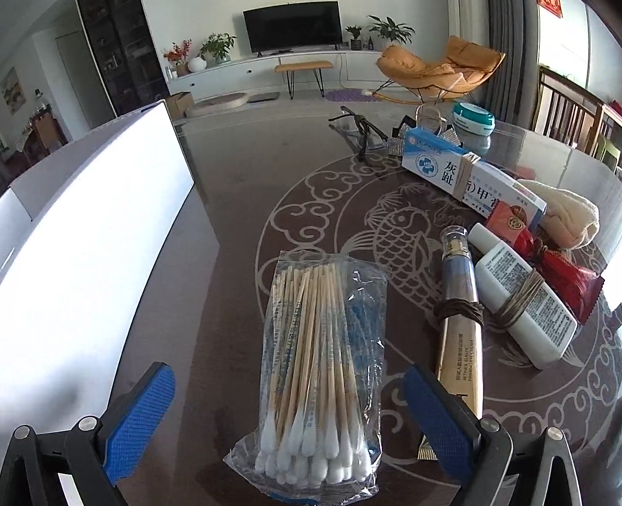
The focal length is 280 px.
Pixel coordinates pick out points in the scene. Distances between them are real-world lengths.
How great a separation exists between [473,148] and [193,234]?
14.24 inches

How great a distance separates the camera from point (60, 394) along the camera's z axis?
8.1 cm

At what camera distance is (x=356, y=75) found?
7.136 feet

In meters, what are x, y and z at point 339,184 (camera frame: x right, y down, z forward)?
(0.026, -0.062, 0.246)

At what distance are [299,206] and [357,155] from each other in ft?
0.36

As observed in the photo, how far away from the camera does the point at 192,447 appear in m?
0.11

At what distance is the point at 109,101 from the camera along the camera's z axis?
2.23 m

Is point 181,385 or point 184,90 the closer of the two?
point 181,385

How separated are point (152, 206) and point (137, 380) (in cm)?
13.5

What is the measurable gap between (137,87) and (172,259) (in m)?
3.31

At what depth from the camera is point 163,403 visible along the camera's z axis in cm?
8.5

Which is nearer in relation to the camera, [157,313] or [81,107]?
[157,313]

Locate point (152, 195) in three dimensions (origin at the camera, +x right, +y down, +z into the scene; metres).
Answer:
(-0.127, -0.051, 0.195)

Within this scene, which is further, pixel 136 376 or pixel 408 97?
pixel 408 97

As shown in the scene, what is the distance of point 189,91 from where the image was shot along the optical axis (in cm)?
229.7

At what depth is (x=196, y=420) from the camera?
116 millimetres

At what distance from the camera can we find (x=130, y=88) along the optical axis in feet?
7.28

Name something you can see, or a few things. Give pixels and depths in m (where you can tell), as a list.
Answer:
- white container (48, 263)
- cream cloth (566, 214)
- blue-and-white box (463, 173): 0.204 m
- red packet (562, 272)
- teal jar (472, 120): 0.331 m
- gold tube (459, 330): 0.126 m
